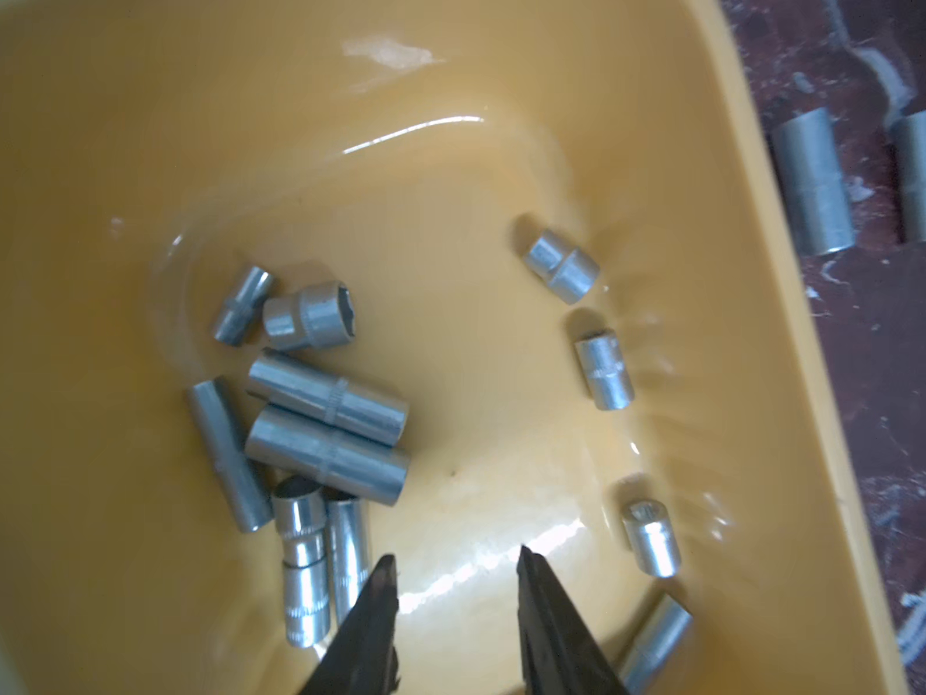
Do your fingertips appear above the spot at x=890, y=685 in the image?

yes

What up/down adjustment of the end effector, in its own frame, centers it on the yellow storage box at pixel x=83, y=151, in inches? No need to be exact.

3 up

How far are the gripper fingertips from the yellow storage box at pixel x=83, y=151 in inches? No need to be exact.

5

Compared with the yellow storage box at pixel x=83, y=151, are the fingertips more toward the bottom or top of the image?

bottom

